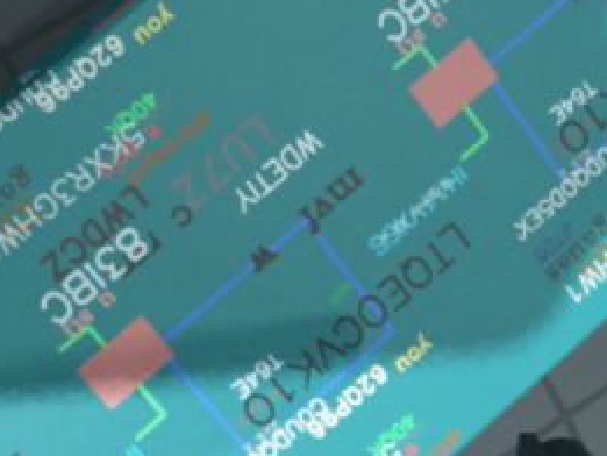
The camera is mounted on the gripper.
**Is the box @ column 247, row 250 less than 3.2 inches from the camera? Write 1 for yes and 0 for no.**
0

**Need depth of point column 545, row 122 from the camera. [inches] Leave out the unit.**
7.1

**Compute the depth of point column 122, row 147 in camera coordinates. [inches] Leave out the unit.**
6.5

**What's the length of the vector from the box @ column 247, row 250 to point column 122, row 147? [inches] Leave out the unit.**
0.8

